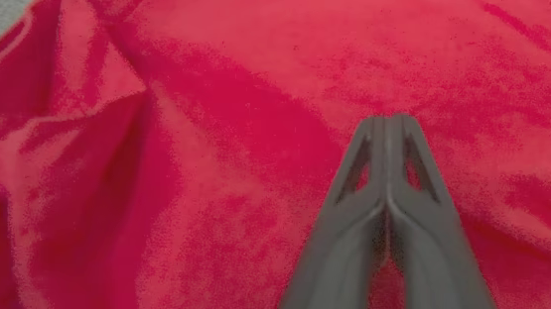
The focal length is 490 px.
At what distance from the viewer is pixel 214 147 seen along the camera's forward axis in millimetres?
142

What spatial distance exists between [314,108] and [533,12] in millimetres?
74

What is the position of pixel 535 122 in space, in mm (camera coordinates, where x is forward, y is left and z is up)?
(116, -68, 8)

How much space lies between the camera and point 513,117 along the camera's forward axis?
11.9 centimetres

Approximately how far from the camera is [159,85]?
15.6 cm

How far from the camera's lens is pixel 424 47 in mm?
133

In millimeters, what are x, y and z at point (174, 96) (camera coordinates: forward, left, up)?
(153, 28, 17)

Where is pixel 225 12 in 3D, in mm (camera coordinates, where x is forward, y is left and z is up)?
(160, 15, 45)

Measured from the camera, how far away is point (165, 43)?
6.23 inches

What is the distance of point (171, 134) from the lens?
14.8 cm

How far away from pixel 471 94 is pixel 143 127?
9.3 centimetres

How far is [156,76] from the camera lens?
0.157 m

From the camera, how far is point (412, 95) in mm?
127

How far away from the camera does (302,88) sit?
0.451 ft
